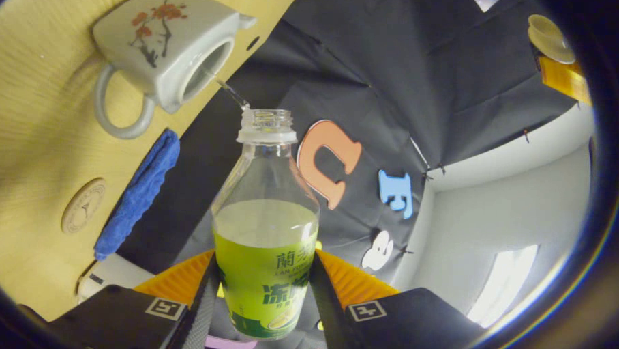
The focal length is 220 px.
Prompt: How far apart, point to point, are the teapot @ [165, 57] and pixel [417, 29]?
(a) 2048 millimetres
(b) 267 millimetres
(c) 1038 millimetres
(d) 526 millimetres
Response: c

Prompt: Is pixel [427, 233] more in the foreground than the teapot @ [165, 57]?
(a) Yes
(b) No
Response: b

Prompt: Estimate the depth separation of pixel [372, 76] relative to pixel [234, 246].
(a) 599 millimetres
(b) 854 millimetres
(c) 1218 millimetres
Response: b

